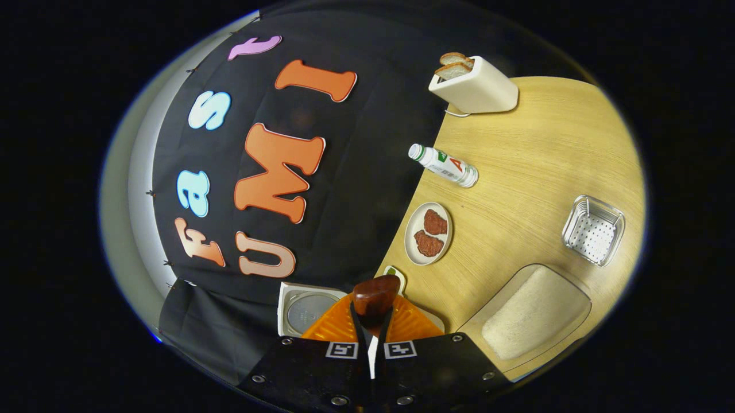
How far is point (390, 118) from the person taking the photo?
618mm

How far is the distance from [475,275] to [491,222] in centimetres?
13.9

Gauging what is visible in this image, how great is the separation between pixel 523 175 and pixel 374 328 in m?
0.40

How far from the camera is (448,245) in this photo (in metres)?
0.45

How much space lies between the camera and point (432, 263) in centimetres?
48.7

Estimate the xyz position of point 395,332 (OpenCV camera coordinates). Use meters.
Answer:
(0.015, 0.077, 0.081)

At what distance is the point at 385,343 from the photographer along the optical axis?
0.07 m

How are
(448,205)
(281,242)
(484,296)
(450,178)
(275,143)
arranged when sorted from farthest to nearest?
(281,242), (275,143), (448,205), (450,178), (484,296)

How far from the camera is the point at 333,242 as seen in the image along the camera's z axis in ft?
2.60

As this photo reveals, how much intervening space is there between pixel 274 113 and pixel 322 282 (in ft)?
3.01

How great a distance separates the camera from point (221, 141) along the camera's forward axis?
51.3cm

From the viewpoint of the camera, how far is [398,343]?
6.5 centimetres

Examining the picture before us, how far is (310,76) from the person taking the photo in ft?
1.59

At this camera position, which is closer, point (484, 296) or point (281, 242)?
point (484, 296)

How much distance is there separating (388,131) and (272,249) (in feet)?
2.50

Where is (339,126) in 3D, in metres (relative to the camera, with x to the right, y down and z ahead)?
(-0.104, -0.348, 0.599)

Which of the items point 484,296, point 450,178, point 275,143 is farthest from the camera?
point 275,143

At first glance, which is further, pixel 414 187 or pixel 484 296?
pixel 414 187

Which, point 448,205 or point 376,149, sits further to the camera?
point 376,149

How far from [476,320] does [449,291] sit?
12.8 cm

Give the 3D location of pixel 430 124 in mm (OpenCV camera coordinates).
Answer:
(257, -403, 652)

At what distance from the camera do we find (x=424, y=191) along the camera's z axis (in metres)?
0.65

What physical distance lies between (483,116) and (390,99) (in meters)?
0.36
